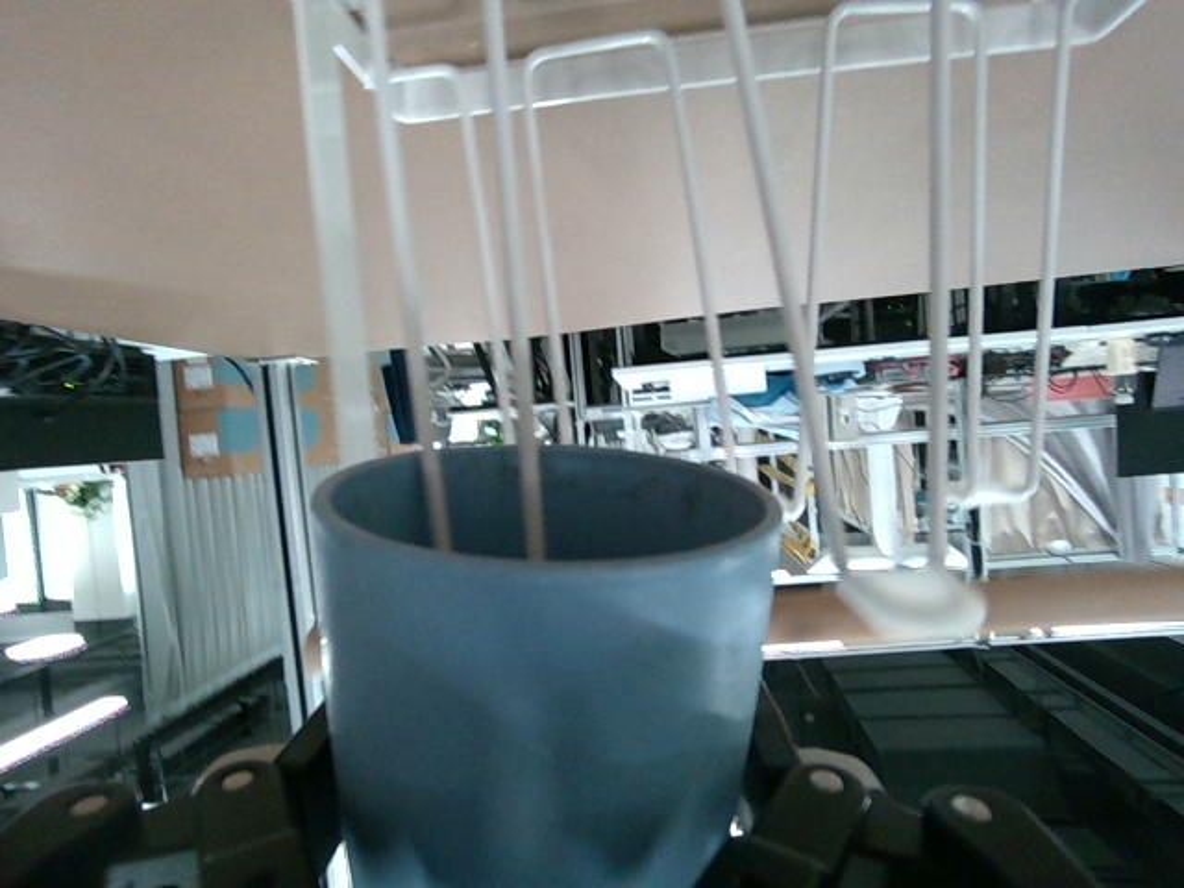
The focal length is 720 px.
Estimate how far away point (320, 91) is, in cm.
20.6
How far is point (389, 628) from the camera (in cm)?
11.8
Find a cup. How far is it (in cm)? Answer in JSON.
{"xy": [541, 720], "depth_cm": 11.4}
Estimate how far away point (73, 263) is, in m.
0.41
